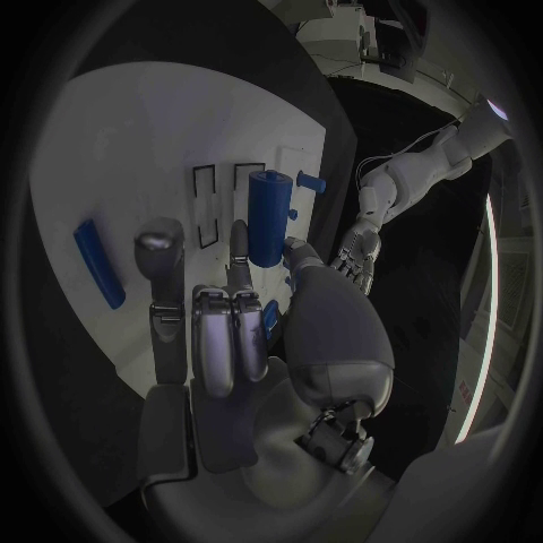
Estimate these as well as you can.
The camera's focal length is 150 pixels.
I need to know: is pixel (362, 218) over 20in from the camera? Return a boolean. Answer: false
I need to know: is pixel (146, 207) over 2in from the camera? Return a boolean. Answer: true
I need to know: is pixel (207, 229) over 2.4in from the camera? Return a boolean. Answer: true
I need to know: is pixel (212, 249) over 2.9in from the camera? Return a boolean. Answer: true
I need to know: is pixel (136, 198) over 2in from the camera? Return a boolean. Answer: true
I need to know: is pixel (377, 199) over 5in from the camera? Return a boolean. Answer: true
